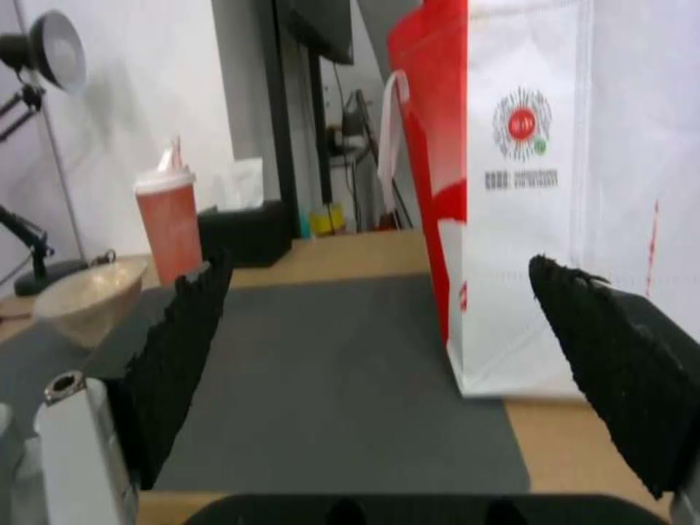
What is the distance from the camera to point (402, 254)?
2.489 ft

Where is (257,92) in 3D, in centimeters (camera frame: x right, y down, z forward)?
(-28.5, -38.4, 107.3)

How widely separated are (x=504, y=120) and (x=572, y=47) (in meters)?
0.063

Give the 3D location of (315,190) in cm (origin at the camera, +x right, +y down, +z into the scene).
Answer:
(-15.9, -23.9, 159.5)

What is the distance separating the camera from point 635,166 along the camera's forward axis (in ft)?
0.908

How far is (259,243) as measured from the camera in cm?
78.5

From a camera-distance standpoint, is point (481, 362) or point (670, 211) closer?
point (670, 211)

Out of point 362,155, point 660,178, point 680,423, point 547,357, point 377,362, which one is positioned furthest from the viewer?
point 362,155

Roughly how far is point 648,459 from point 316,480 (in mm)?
266

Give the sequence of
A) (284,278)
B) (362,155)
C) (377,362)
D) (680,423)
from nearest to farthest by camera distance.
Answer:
1. (680,423)
2. (377,362)
3. (284,278)
4. (362,155)

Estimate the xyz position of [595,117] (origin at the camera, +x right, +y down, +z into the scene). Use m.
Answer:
(0.196, -0.087, 0.281)

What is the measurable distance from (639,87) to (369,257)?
0.539 m

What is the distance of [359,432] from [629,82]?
0.317 meters

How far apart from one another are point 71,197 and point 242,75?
0.581m

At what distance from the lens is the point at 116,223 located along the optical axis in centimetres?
103.8

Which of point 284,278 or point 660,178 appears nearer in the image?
point 660,178

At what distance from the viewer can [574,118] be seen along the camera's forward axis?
28.6 centimetres

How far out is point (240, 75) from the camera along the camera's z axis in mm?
988

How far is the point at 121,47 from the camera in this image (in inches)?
36.48

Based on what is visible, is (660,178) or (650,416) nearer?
(650,416)

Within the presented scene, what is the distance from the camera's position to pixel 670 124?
266 millimetres

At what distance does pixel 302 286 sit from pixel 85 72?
69.5cm

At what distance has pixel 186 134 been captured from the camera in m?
0.949
